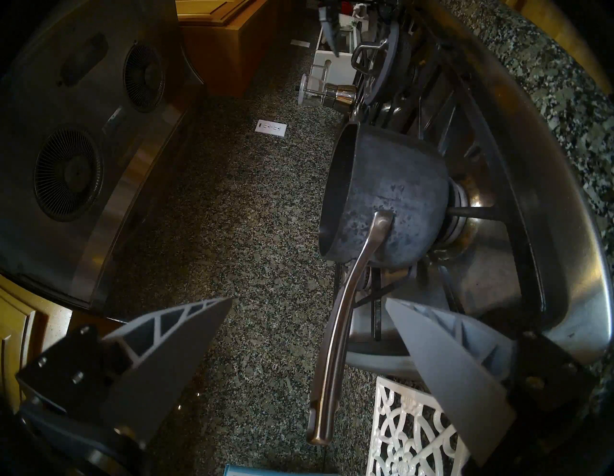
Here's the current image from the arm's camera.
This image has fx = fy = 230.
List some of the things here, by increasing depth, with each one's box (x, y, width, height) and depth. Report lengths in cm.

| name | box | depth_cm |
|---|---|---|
| white tray | [366, 377, 103, 99] | 19.7 |
| wooden cabinet | [176, 0, 116, 97] | 76.7 |
| white paper label | [255, 120, 32, 17] | 86.5 |

